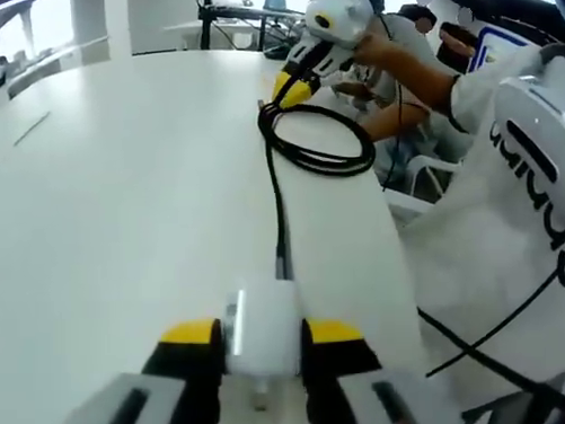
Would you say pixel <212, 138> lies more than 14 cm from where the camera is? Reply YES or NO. YES
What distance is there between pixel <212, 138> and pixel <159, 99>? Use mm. 157 mm
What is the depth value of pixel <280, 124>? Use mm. 284 mm
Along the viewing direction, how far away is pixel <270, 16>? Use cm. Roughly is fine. 65 cm
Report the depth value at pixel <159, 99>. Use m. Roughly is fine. 0.30 m
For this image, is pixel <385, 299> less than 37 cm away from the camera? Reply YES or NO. YES
